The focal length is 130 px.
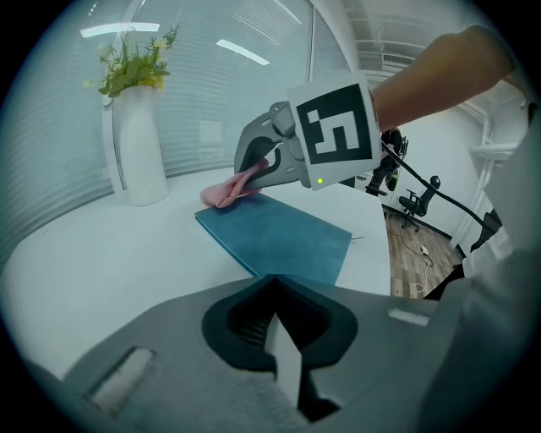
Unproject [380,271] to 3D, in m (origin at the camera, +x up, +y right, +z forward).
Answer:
(-0.084, 0.160, 0.143)

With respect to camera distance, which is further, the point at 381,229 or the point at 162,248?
the point at 381,229

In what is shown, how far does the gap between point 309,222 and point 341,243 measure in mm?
64

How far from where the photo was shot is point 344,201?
0.34 metres

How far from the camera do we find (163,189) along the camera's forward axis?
0.814 ft

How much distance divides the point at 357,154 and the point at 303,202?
0.23 metres

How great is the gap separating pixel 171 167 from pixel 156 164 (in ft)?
0.66

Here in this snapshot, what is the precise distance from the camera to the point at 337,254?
15.9 cm

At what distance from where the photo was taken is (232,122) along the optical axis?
1.543ft

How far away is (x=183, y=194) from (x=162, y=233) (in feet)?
0.50

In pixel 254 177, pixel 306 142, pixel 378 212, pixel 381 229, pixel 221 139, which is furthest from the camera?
pixel 221 139

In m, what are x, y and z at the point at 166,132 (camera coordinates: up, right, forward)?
(0.275, -0.348, 0.309)

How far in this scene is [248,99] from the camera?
1.515 feet

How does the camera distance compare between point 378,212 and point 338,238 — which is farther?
point 378,212

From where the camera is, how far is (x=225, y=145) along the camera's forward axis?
1.642 ft

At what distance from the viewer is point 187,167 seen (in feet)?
1.38

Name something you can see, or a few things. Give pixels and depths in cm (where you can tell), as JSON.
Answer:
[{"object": "vase", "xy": [141, 145]}, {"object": "notebook", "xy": [275, 237], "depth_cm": 17.9}, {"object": "cloth", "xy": [221, 194], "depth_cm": 18.0}]

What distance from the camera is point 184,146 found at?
0.38m
